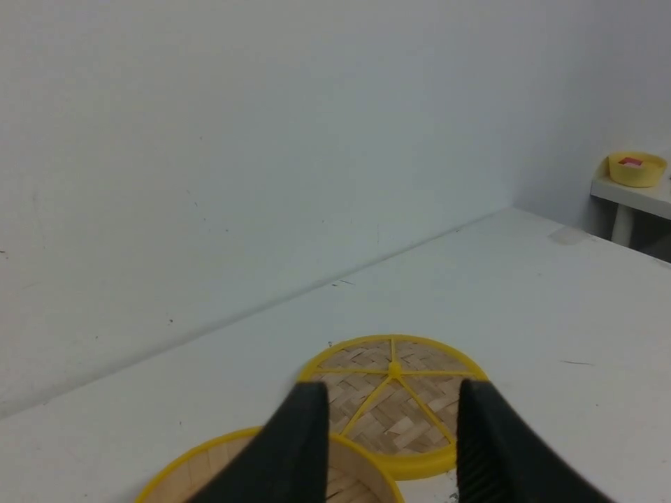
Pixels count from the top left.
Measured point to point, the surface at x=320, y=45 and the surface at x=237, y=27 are 115 mm apart.
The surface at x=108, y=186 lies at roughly 694 mm from the camera.
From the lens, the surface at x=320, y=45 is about 785 mm away.
